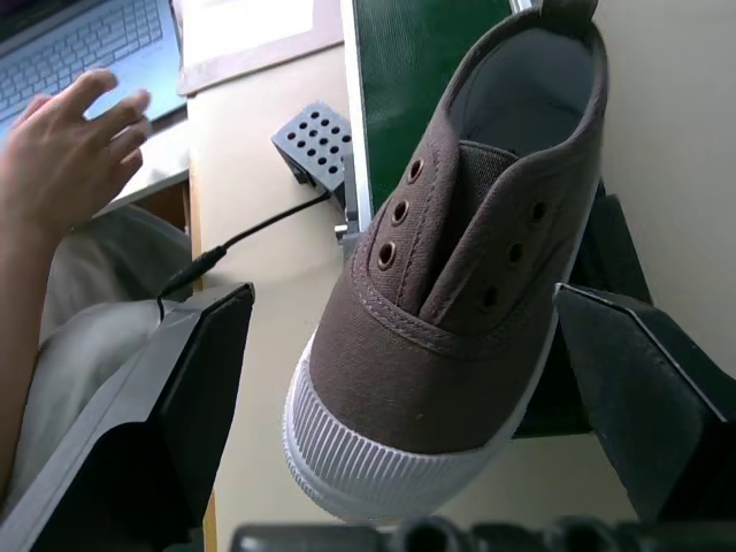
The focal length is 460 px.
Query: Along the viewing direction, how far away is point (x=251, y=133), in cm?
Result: 30.9 cm
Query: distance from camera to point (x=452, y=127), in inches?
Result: 4.9 in
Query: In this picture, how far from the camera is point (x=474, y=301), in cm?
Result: 11.3 cm
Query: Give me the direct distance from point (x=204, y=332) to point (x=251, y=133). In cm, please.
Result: 26.4 cm
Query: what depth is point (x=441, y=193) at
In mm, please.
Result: 111 mm
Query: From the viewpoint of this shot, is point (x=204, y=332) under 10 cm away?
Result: yes
